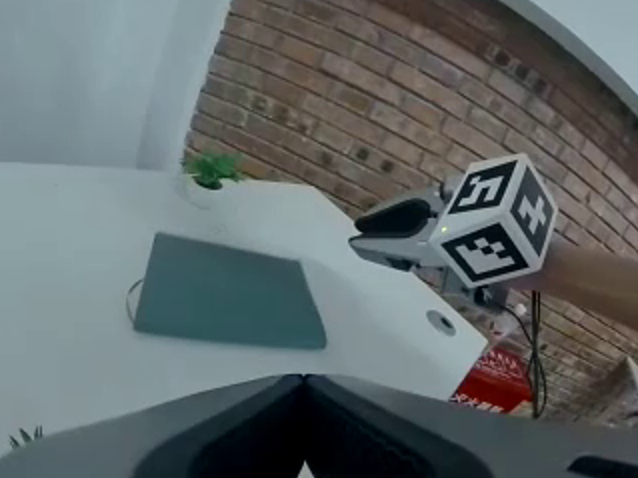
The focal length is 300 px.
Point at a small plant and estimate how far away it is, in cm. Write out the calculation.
Position in the image: (209, 171)
Opposite edges: (187, 172), (237, 172)
Size in pixels = 237 − 187 = 50 px
True size ≈ 8.4 cm
Distance from the camera = focal length × true size / size in pixels = 300 × 8.4 / 50 = 50.4 cm
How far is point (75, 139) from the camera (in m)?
0.625
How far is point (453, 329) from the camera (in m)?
0.541
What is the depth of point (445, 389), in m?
0.393
